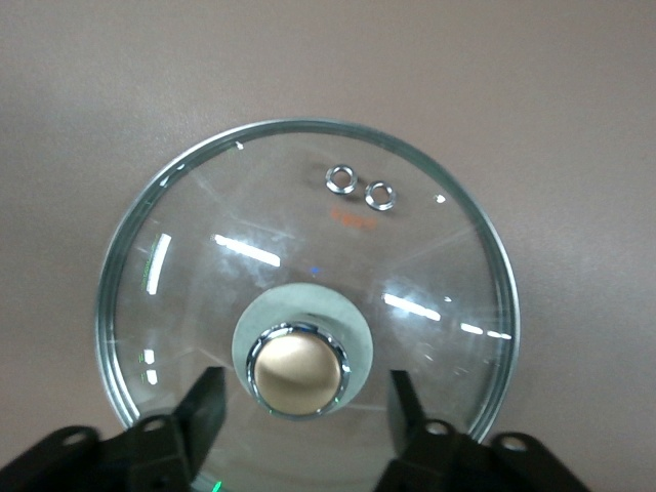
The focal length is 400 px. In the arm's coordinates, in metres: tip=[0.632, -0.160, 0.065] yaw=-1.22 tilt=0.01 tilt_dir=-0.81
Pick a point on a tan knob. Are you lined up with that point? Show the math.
Tan knob: pixel (299, 371)
Going straight down, the gripper lands at: (306, 396)
Offset right in the image ≈ -0.003 m
Offset up in the image ≈ 0.011 m
Image right, in the arm's axes = (cos(yaw), sin(yaw)) = (cos(-1.22), sin(-1.22)) = (0.344, -0.939)
Image up, in the arm's axes = (-sin(yaw), cos(yaw)) = (0.939, 0.344)
Move = offset right * image right + offset up * image up = -0.003 * (0.344, -0.939) + 0.011 * (0.939, 0.344) = (0.009, 0.007) m
Target = tip + move = (0.632, -0.160) + (0.009, 0.007) = (0.641, -0.153) m
Distance to move = sqrt(0.009^2 + 0.007^2) = 0.011 m
Lined up (within 0.02 m)? 0.011 < 0.02, so yes
